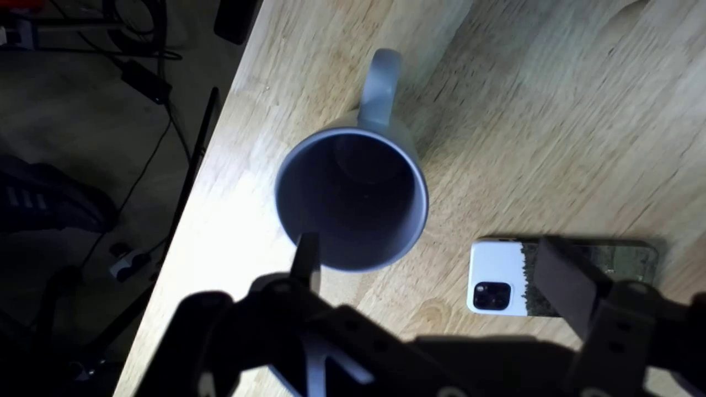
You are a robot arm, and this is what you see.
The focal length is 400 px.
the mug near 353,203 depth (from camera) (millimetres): 310
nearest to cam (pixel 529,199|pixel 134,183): pixel 529,199
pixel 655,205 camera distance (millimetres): 324
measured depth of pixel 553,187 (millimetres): 330
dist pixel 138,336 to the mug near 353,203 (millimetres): 317
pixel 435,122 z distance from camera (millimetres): 322
